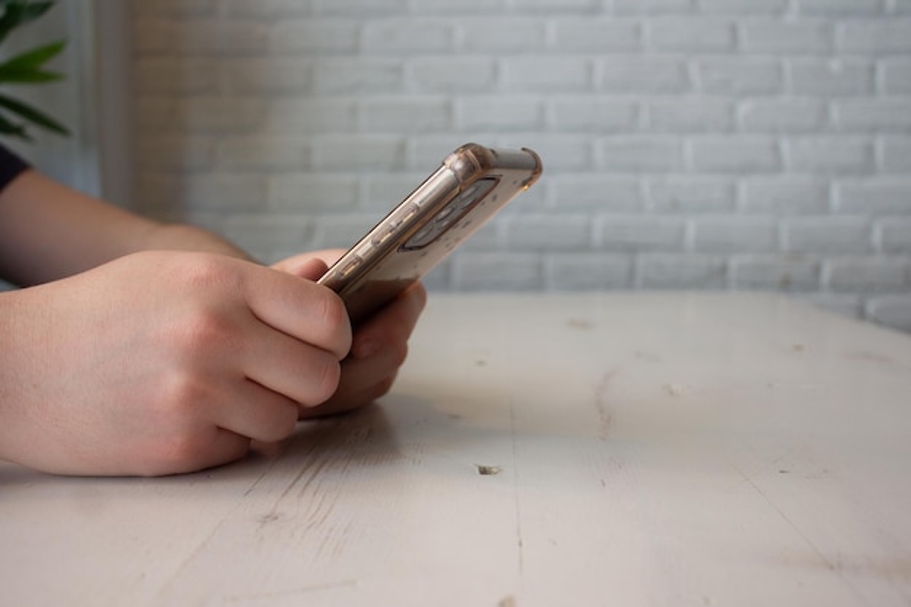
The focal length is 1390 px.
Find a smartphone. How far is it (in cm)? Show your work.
Pixel: (430, 224)
Edge pixels: (342, 297), (526, 149)
Apparent span = √((526 − 342)² + (297 − 149)²) = 236 px
Real span ≈ 10.0 cm
Depth = focal length × real span ÷ apparent span = 1390 × 10.0 ÷ 236 = 58.9 cm
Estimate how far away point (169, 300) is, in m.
0.56
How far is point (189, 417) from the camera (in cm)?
55.6
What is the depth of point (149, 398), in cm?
55.3
